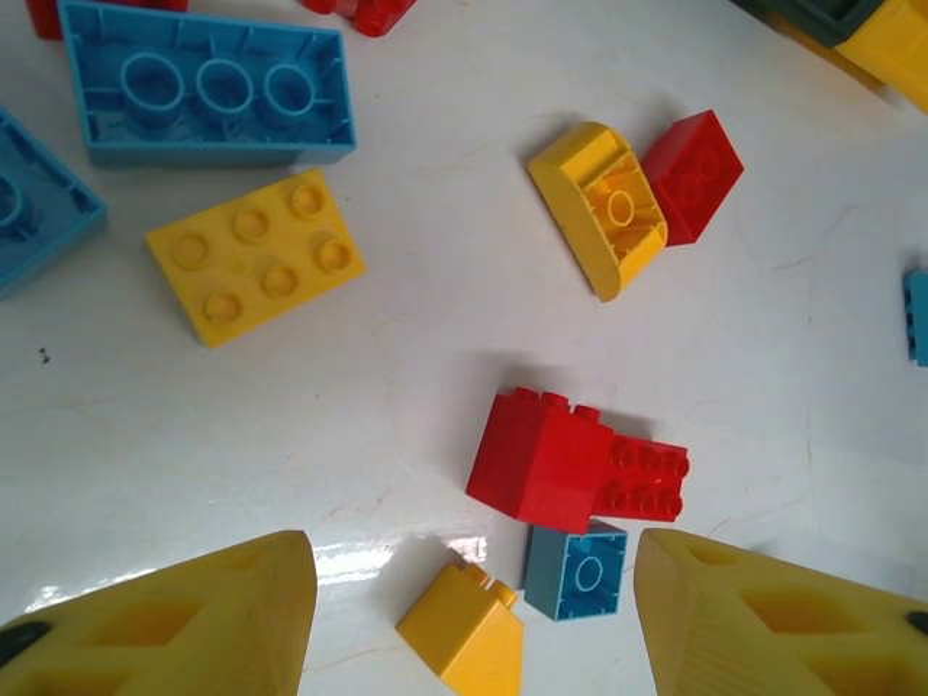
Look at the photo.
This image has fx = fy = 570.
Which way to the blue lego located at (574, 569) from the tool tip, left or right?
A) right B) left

A) right

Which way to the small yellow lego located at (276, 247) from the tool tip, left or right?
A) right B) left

B) left

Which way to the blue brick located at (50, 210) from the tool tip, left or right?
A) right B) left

B) left

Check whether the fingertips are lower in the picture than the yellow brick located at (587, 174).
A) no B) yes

B) yes

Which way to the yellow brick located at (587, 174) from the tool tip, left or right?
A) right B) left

A) right

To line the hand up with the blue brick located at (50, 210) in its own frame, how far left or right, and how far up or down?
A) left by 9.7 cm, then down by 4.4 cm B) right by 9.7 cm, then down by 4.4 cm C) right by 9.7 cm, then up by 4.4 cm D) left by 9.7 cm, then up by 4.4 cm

D) left by 9.7 cm, then up by 4.4 cm

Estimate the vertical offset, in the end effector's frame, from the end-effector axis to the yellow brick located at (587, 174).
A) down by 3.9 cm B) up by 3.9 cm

B) up by 3.9 cm

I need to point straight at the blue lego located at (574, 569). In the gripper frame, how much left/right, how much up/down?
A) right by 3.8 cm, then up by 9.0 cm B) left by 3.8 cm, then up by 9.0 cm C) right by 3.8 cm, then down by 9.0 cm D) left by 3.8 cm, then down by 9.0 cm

C) right by 3.8 cm, then down by 9.0 cm

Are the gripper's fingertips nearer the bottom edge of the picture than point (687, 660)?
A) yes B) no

B) no

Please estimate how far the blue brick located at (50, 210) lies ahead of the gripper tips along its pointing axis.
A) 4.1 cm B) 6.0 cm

B) 6.0 cm

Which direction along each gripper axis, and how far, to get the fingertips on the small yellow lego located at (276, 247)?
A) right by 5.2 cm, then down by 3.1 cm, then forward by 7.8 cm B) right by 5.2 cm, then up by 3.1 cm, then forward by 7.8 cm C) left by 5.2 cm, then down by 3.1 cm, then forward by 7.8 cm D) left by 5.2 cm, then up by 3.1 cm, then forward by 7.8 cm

D) left by 5.2 cm, then up by 3.1 cm, then forward by 7.8 cm

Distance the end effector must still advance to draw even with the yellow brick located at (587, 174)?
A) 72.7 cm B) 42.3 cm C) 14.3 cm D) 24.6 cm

C) 14.3 cm

